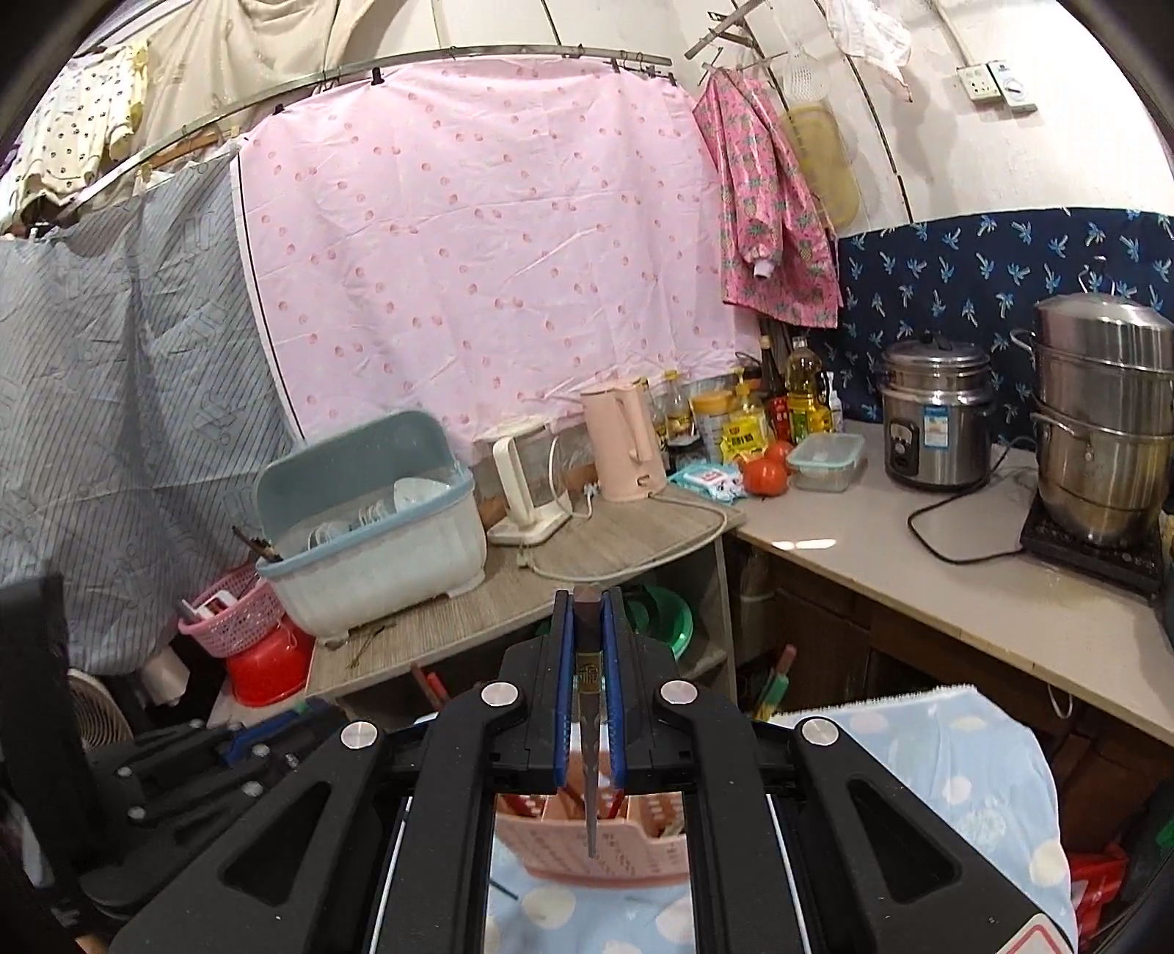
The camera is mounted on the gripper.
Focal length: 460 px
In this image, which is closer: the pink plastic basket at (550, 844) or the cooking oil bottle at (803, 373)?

the pink plastic basket

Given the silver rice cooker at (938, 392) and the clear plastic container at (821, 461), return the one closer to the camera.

the silver rice cooker

